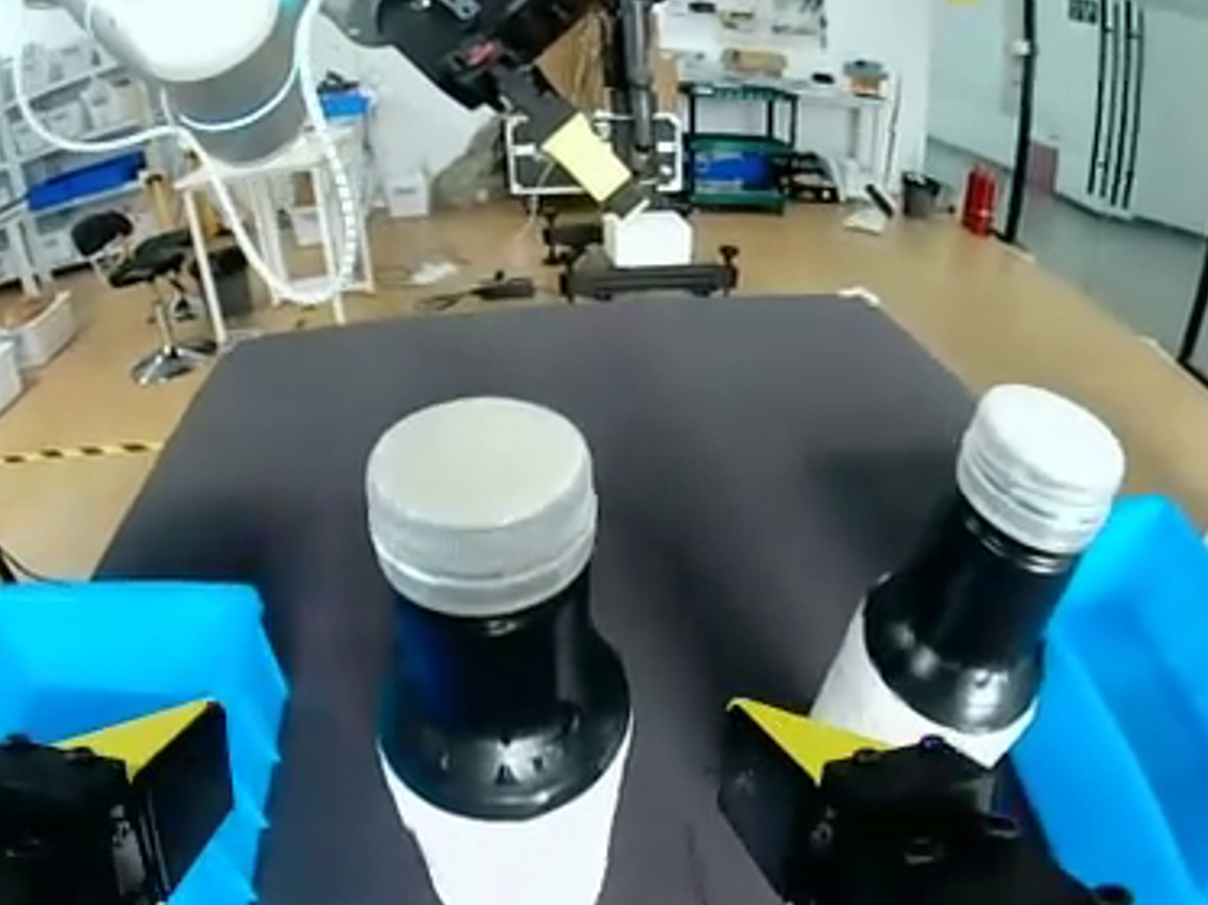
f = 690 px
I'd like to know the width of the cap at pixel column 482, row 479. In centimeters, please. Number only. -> 3.6
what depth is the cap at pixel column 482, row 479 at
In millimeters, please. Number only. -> 107
